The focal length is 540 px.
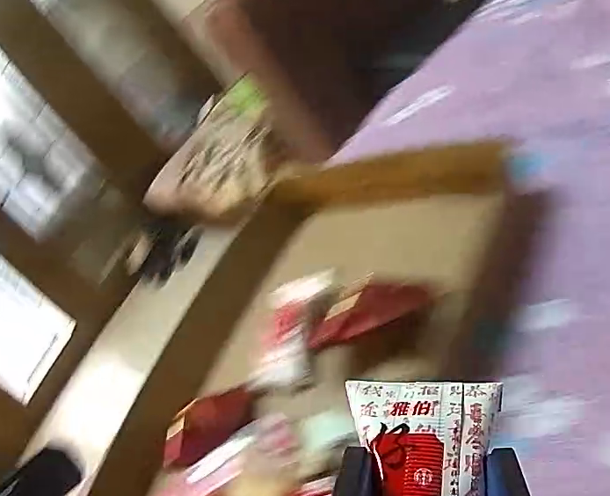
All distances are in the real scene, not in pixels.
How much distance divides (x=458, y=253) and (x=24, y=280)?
10.103 feet

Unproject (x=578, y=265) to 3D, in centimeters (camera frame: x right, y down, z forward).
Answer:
(13.5, 0.6, 24.5)

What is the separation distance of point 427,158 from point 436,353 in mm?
155

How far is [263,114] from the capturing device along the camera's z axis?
2.109 metres

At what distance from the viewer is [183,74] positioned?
3.332 meters

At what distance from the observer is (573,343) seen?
21.6 cm

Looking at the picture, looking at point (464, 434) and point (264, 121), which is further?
point (264, 121)

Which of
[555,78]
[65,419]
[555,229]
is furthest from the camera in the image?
[65,419]

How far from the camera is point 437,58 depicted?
53.3 cm

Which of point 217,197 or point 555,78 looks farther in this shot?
point 217,197

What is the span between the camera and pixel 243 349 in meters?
0.365

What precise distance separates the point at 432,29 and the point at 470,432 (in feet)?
4.838

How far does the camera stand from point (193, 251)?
9.527 feet

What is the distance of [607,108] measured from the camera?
1.013ft

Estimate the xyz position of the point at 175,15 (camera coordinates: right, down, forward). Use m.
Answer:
(-0.905, -1.523, 3.262)

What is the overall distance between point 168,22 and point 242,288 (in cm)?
332.4

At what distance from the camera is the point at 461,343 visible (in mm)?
237

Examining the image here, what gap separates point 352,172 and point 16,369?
3.074 meters

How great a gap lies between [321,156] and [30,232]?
209.4 centimetres

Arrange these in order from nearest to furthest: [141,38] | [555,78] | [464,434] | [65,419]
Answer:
[464,434], [555,78], [65,419], [141,38]

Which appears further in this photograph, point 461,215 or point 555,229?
point 461,215

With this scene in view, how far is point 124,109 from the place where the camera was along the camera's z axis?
10.280 ft

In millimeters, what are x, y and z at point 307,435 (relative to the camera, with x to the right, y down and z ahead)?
(-1, 88, 244)
